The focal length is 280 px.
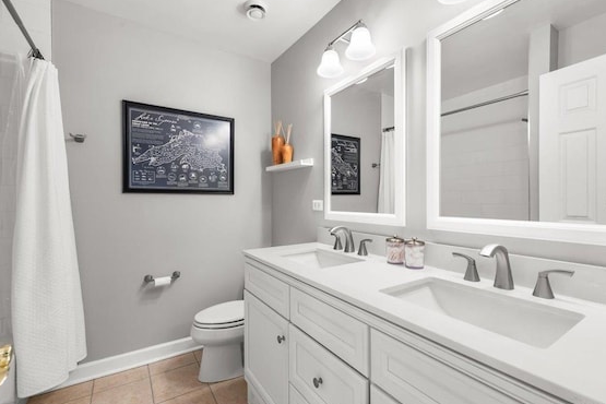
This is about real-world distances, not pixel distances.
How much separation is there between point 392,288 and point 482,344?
0.39 m

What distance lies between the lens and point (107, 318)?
191cm

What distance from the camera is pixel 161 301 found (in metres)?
2.09

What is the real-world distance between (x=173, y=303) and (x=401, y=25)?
2.32m

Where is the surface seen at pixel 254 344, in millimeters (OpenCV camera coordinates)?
(-255, 760, 1511)

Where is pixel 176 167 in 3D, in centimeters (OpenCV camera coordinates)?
(-95, -26, 211)

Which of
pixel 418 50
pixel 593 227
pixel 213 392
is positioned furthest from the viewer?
pixel 213 392

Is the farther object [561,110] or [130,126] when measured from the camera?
[130,126]

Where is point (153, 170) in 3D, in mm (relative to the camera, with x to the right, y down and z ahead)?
(-1075, -225, 2031)

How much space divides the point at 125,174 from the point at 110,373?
1347 mm

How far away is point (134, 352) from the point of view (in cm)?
199

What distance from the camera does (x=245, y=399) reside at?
168 cm

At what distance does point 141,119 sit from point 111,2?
72 cm

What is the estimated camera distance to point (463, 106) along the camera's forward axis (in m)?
1.17

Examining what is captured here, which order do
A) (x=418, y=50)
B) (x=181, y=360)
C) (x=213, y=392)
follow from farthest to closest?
(x=181, y=360) > (x=213, y=392) > (x=418, y=50)

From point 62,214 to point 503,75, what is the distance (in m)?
2.19

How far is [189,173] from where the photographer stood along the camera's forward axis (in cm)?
216

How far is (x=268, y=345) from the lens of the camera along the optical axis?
1374mm

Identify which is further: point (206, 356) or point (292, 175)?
point (292, 175)

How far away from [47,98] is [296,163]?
1.42 m

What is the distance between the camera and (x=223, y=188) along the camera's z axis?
2313 mm

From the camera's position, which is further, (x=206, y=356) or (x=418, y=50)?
(x=206, y=356)

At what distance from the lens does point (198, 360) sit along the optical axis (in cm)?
207
